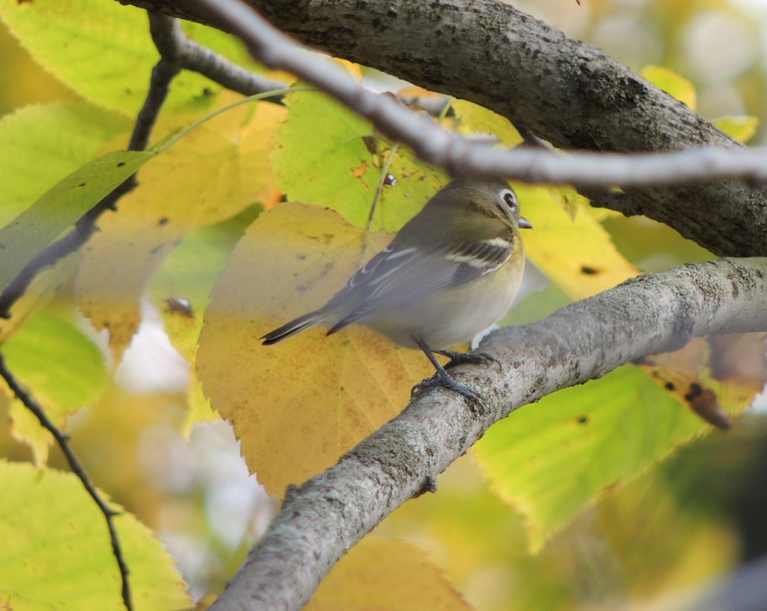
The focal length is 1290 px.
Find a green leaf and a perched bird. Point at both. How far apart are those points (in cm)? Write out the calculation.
Green leaf: at (580, 445), depth ≈ 46.8 cm
Perched bird: at (436, 278), depth ≈ 50.9 cm
Difference in the image plane ≈ 8.0 cm
Depth difference = 50.9 - 46.8 = 4.1 cm
Straight-line distance = √(difference in the image plane² + depth difference²) = √(8.0² + 4.1²) = 9.0 cm
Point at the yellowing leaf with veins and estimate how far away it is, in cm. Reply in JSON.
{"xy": [305, 366], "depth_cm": 40.4}
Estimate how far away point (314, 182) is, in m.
0.433
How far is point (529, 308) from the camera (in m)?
0.467
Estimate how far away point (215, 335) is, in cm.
39.3
